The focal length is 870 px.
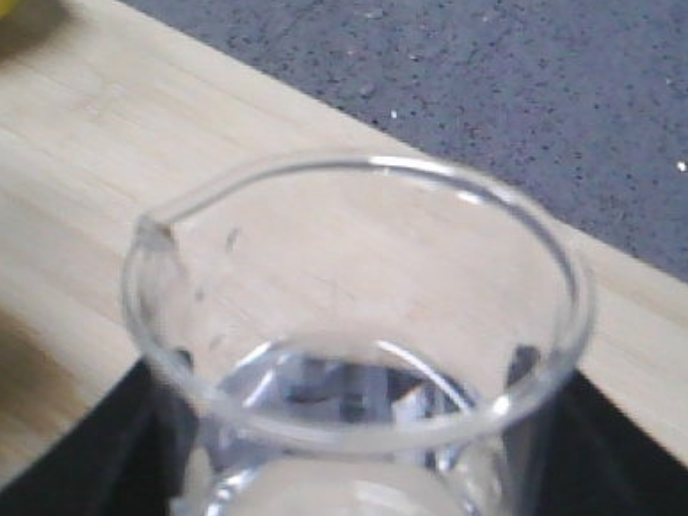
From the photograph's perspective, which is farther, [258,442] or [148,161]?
[148,161]

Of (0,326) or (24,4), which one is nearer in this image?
(0,326)

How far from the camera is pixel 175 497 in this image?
108 millimetres

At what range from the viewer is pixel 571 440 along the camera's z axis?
0.09 metres

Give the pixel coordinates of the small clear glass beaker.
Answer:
(354,390)

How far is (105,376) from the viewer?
0.27 meters

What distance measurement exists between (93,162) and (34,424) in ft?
0.32

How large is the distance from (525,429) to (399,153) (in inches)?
8.79

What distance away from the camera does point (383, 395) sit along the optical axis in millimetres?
151

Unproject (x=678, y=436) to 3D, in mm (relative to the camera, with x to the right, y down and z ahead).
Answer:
(102, 54, 273)

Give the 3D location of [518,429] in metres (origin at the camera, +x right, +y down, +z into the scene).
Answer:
(0.021, 0.021, 0.108)

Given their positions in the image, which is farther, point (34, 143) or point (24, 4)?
point (24, 4)

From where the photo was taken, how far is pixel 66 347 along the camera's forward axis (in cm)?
27.0

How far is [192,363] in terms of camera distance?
5.70 inches

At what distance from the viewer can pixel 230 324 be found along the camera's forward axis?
152 millimetres

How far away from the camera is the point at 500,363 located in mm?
156

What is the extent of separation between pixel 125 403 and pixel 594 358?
0.701ft

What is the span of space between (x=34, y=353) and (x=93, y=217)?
5.1 centimetres
